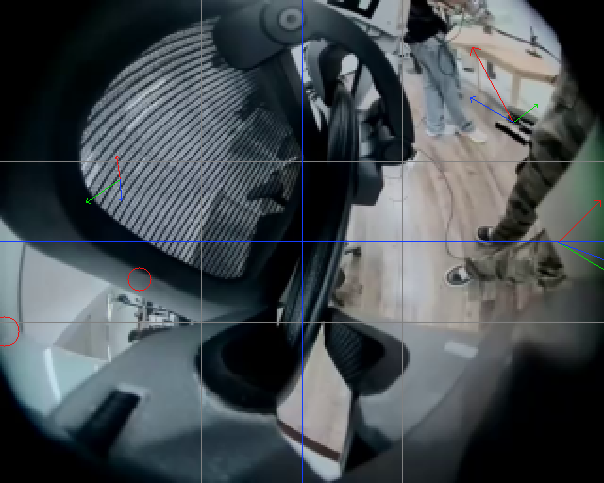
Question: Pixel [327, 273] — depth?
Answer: 99 mm

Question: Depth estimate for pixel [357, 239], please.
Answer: 941 mm

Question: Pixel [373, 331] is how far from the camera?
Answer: 66 mm

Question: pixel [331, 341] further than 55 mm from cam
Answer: yes

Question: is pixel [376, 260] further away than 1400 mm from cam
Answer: no

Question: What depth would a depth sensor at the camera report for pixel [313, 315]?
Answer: 94 mm

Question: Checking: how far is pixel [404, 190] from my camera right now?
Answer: 839 mm

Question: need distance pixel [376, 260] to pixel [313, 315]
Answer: 866 mm

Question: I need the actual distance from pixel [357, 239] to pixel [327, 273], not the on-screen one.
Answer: 919 mm

